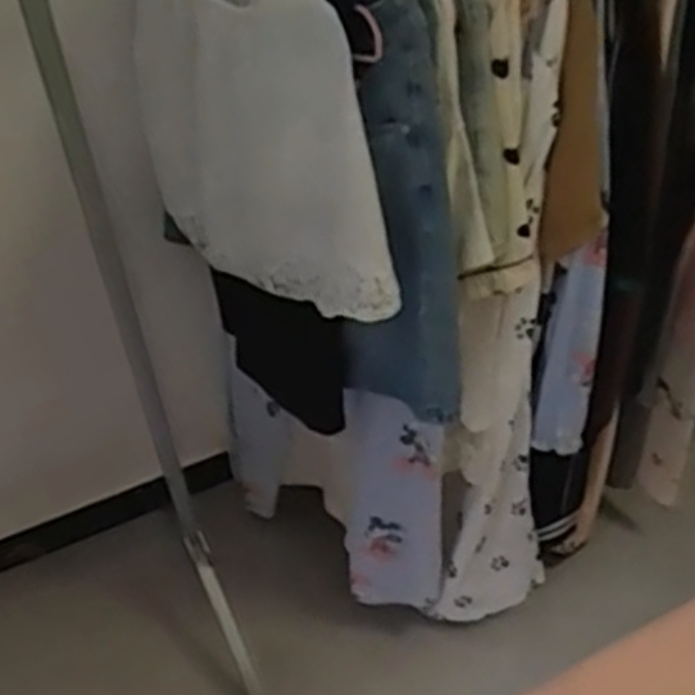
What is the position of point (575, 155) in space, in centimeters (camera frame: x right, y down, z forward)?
(24.7, -20.9, 107.8)

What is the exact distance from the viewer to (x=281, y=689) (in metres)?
1.599

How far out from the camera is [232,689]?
1.519m

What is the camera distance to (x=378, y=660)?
5.114 ft

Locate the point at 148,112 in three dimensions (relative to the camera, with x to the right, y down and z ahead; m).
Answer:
(-0.243, -0.286, 1.182)

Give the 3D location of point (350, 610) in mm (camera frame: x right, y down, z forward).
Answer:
(5, 448, 1618)

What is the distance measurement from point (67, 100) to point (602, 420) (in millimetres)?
835

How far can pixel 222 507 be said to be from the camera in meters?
1.770

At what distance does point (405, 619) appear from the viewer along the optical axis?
5.141 ft

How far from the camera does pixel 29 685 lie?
1509 millimetres

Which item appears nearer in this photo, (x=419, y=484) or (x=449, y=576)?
(x=419, y=484)

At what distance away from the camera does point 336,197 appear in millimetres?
979

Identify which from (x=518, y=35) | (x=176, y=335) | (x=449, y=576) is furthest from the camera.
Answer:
(x=176, y=335)

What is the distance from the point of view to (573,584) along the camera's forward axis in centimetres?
165.3

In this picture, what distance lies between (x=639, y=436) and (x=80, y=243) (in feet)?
3.346

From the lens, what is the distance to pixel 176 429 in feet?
5.752

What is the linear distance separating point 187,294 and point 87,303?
1.072 feet

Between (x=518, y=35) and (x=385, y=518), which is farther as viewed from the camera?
(x=385, y=518)

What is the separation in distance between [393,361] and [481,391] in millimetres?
161

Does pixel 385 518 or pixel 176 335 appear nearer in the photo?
pixel 385 518

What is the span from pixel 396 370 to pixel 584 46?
0.401m

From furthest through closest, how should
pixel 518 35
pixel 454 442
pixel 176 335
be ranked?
pixel 176 335 → pixel 454 442 → pixel 518 35

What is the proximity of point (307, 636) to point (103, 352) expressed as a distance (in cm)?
70.7
